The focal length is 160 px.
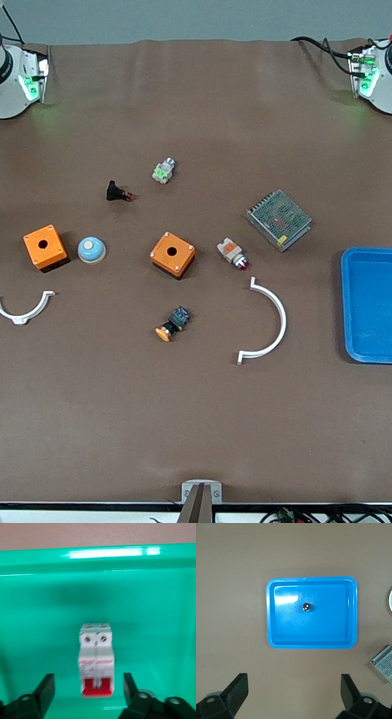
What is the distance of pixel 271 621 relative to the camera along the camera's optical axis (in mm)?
610

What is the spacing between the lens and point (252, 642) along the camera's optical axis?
648 millimetres

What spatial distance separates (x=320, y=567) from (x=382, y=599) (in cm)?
26.4

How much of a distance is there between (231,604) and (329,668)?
18.47 inches

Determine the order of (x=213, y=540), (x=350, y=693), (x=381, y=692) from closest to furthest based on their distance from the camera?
(x=350, y=693) < (x=381, y=692) < (x=213, y=540)

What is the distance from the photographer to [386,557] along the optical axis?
55.9 cm

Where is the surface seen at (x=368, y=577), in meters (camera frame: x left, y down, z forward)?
(-0.280, -0.164, 0.572)

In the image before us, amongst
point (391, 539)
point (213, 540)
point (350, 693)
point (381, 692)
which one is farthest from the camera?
point (213, 540)

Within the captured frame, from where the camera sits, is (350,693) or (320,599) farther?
(320,599)

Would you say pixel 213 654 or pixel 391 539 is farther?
pixel 213 654

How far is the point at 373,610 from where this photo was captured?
57.9cm

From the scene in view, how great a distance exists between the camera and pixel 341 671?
2.006 feet

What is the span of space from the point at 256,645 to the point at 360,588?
1.514 feet

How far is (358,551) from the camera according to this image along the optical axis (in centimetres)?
57.0

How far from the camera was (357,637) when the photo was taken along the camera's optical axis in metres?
0.594

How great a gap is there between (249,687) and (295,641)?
0.277m

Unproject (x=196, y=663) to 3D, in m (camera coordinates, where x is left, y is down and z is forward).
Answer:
(0.408, 0.180, 0.686)

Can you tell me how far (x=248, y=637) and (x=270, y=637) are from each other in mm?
103

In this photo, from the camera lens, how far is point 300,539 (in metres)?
0.595

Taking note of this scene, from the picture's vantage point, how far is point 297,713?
647mm

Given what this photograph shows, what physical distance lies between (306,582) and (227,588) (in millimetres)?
316

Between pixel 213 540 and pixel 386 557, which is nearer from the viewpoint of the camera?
pixel 386 557

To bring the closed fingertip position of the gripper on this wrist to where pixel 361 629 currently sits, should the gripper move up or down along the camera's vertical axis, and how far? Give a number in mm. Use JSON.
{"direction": "up", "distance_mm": 32}

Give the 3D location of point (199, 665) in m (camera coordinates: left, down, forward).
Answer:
(0.395, 0.190, 0.685)

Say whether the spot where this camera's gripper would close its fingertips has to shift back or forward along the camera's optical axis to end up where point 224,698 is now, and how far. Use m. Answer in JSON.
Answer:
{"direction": "back", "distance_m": 0.048}

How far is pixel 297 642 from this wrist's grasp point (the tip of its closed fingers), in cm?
45.3

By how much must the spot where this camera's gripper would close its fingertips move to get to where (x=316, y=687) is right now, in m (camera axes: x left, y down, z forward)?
(-0.091, 0.202, 0.465)
